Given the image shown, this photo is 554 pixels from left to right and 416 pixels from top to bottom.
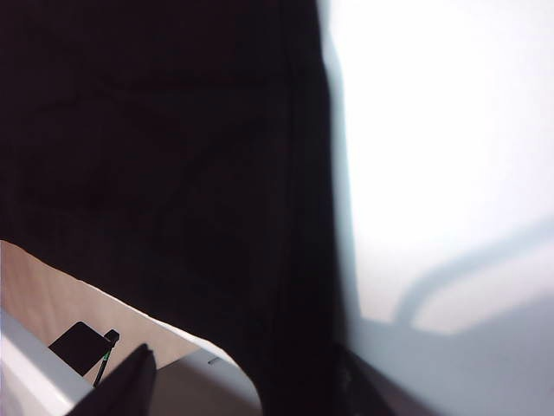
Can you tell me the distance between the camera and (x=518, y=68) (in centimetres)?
6.8

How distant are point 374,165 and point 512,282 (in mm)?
37

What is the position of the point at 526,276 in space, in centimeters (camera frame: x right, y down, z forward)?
(4.7, 1.4, 7.7)

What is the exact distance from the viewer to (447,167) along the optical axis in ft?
0.26

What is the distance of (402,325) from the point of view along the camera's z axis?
0.10 meters

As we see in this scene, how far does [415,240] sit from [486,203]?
1.7cm

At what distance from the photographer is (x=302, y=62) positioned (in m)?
0.10

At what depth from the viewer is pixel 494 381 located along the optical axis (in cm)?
8.6

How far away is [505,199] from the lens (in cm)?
7.5

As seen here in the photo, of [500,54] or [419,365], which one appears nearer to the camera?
[500,54]

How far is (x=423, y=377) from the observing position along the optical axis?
9.7cm

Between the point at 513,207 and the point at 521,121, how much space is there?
0.63 inches

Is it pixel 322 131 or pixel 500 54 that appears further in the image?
pixel 322 131

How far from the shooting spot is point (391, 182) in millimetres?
89

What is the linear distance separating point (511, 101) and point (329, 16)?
4.2 cm

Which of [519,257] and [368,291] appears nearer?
[519,257]

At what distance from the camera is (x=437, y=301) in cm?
9.0

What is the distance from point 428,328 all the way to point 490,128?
0.05 meters

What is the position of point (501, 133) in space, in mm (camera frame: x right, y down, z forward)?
(40, -14, 73)

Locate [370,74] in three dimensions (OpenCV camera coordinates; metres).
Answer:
(0.019, -0.029, 0.086)
